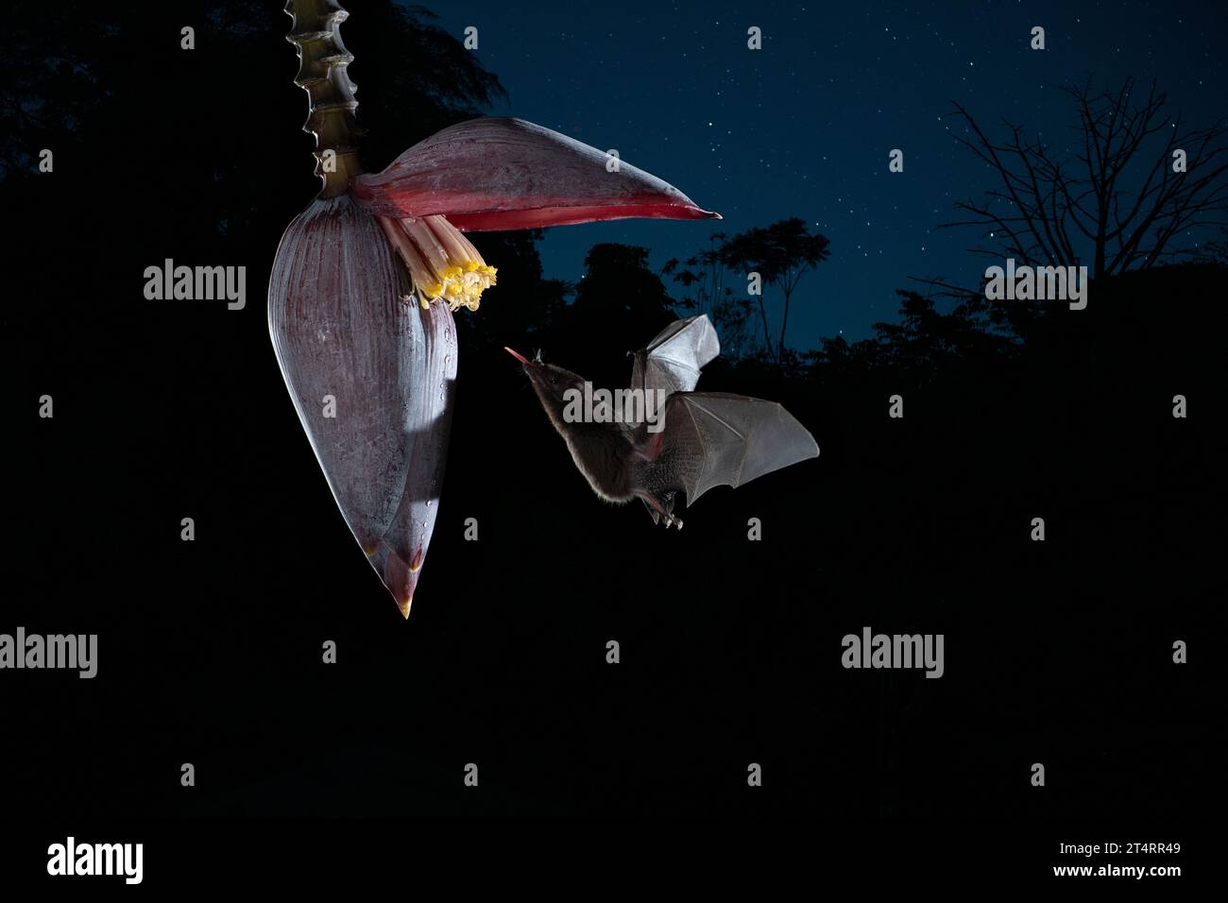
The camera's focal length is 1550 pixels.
Say how far the red bract @ 517,182 is from the flying bat @ 667,425.
=> 13.8 centimetres.
what depth is the flying bat @ 667,425 at
=> 61.0 centimetres.
Give an estimate of the distance between point 525,291 and point 385,505.
=> 15.5 centimetres.
is point 525,291 more distant from the lens than the red bract
=> Yep.
Can you tell how far point 431,275 is from the camera?
=> 54.0 centimetres.
